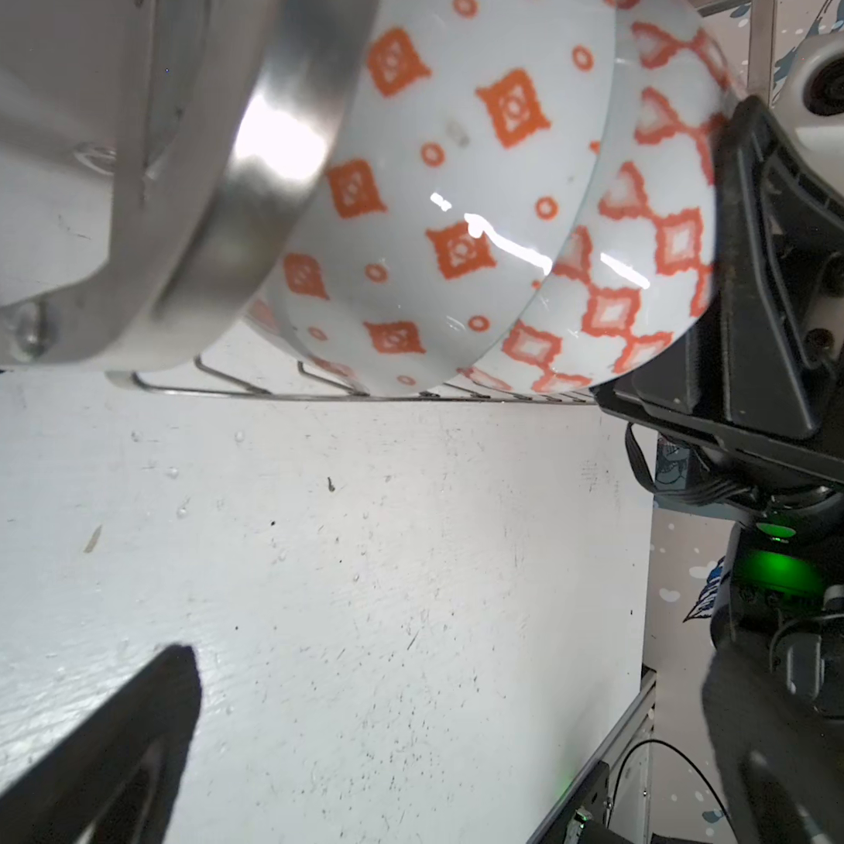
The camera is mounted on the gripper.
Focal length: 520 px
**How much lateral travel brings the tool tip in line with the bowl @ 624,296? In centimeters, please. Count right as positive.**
4.1

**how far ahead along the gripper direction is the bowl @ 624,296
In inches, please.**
2.0

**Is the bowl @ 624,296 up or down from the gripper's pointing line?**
up

